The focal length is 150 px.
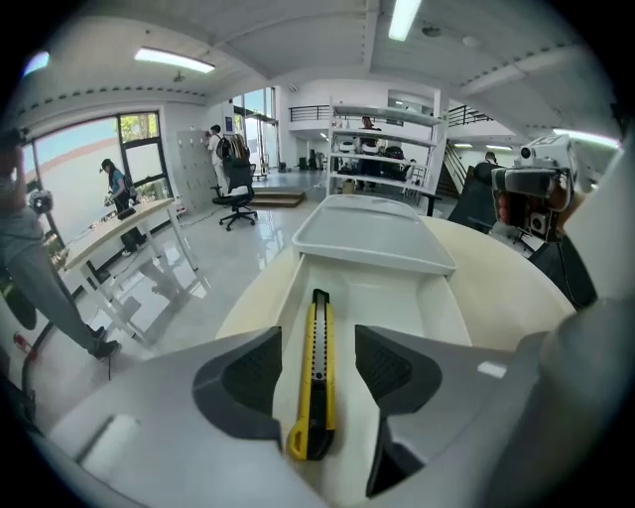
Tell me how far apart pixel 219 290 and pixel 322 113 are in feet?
22.165

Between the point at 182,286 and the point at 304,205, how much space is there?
252.0 cm

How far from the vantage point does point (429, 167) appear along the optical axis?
2.304m

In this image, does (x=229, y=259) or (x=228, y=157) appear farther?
(x=228, y=157)

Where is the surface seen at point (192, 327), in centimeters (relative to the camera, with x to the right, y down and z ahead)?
(-92.2, 56.3, 84.8)

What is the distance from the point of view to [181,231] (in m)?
1.138

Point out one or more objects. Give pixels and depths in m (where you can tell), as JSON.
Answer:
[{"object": "grey tray", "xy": [372, 239]}, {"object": "white box", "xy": [437, 311]}, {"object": "office chair", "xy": [236, 199], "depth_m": 1.983}]

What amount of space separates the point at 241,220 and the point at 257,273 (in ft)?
4.840

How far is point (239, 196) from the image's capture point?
6.571 feet

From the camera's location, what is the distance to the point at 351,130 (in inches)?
80.26

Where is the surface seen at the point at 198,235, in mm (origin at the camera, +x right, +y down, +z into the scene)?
(-1861, -261, 1985)

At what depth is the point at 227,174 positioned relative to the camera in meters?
2.700

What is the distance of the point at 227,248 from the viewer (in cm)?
170.6

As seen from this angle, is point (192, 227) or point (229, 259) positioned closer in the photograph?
point (229, 259)

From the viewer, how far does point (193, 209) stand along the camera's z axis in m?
2.747

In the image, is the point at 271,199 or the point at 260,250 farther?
the point at 271,199

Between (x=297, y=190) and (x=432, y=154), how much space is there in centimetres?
298.3

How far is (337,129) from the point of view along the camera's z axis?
6.811 ft
